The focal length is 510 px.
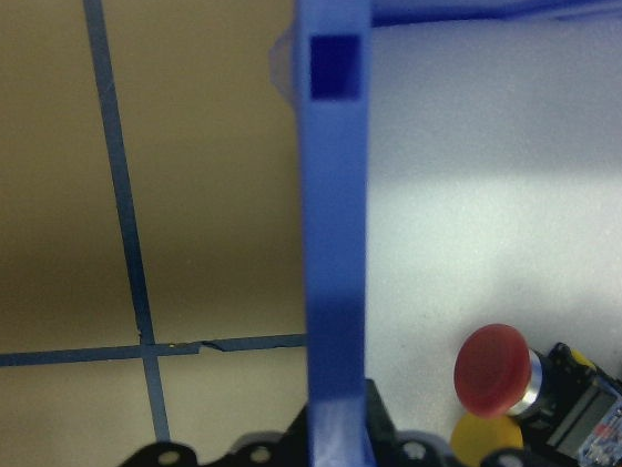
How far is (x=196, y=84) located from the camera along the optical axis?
299 millimetres

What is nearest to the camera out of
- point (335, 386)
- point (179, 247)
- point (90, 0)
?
point (335, 386)

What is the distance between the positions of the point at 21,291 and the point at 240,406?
0.552 ft

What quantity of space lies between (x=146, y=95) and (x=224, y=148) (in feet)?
0.18

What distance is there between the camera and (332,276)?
98mm

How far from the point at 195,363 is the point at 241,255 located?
0.09 m

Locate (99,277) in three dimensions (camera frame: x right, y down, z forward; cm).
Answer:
(-13.8, 2.9, 33.5)

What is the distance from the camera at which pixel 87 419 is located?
369 millimetres

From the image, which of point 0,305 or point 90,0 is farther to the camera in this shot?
point 0,305

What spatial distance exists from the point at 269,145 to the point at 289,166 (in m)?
0.02

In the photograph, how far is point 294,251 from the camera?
33.8 centimetres

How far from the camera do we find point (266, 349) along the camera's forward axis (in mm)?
361

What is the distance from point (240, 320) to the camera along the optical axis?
1.154ft

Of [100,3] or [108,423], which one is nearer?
[100,3]

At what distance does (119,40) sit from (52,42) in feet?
0.12

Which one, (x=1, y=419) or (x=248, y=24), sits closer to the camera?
(x=248, y=24)

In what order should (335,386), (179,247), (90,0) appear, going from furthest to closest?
(179,247) → (90,0) → (335,386)

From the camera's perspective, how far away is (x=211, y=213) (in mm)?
325

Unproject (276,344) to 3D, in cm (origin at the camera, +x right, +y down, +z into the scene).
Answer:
(-2.4, 7.8, 36.0)

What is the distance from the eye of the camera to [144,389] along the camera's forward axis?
0.36 meters

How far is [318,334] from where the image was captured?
0.332 feet

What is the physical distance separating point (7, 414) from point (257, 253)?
21.6 cm

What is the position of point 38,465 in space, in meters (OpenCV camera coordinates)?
(-0.201, 0.171, 0.378)
